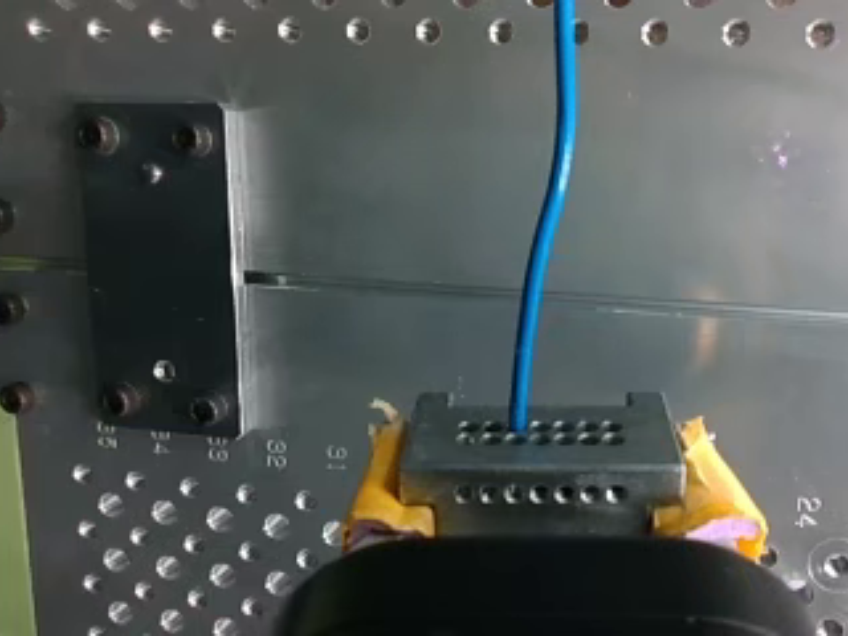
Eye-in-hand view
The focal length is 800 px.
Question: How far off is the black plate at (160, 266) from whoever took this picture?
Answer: Approximately 24.1 cm.

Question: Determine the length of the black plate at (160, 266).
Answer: My estimate is 9.8 cm.

